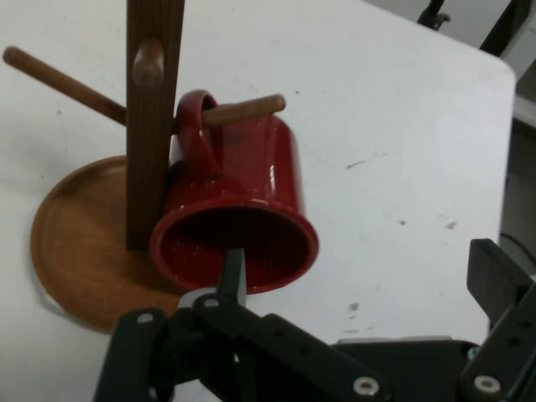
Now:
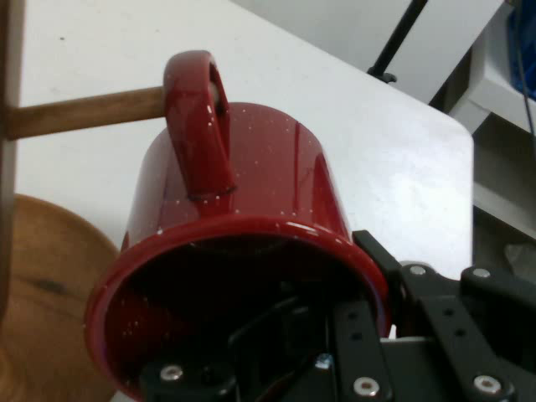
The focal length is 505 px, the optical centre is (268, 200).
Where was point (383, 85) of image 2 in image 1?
[432, 34]
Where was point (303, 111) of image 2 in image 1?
[358, 68]
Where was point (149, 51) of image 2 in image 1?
[228, 30]
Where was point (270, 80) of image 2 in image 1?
[329, 43]
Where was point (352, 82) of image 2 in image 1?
[402, 34]
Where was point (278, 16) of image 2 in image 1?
out of view
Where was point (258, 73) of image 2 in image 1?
[318, 37]
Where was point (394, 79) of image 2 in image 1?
[448, 19]
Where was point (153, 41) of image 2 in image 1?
[230, 20]
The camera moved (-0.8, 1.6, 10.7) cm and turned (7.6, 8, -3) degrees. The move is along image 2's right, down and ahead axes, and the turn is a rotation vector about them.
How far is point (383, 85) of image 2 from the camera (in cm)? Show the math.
Match in image 1: (432, 34)
Lens distortion: small
Without the rotation = (432, 34) rotated by (-7.6, -8, 3) degrees = (359, 116)
Disparity in y = 116 - 85 = 31 px
Pixels from centre = 116 - 200 = -84 px
Depth = (focal length * move down - pixels from centre * move ahead) / disparity = (505 * 1.6 - (-84) * 10.7) / 31 = (808 - (-898.8)) / 31 = 1706.8 / 31 = 55.1 cm
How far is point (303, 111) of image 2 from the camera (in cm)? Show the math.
Match in image 1: (358, 68)
Lens distortion: small
Without the rotation = (358, 68) rotated by (-7.6, -8, 3) degrees = (290, 142)
Disparity in y = 142 - 111 = 31 px
Pixels from centre = 142 - 200 = -58 px
Depth = (focal length * move down - pixels from centre * move ahead) / disparity = (505 * 1.6 - (-58) * 10.7) / 31 = (808 - (-620.6)) / 31 = 1428.6 / 31 = 46.1 cm
